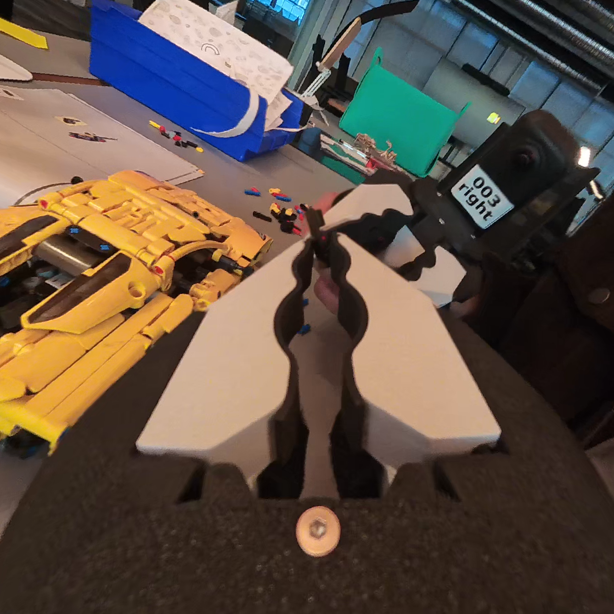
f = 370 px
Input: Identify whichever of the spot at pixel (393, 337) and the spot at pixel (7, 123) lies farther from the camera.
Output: spot at pixel (7, 123)
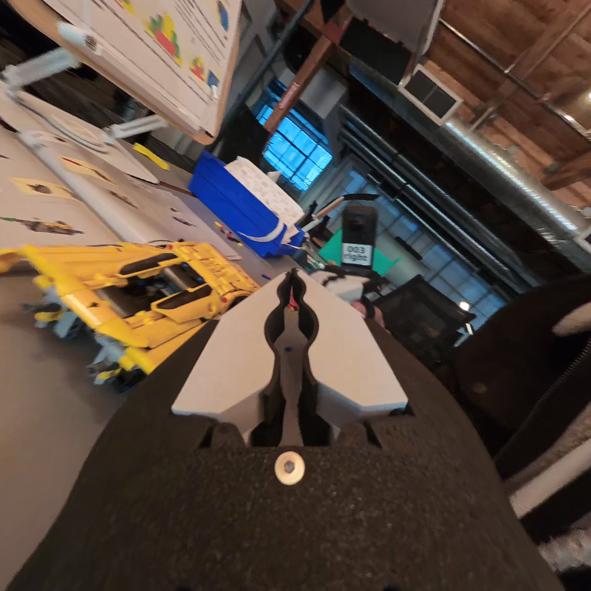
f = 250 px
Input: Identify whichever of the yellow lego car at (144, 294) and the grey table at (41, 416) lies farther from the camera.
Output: yellow lego car
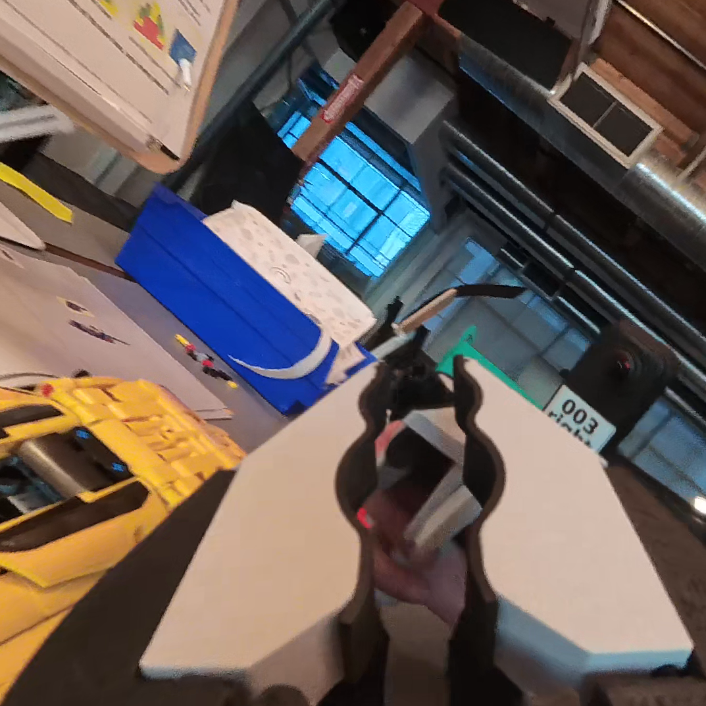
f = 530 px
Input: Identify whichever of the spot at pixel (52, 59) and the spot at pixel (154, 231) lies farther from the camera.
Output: spot at pixel (154, 231)
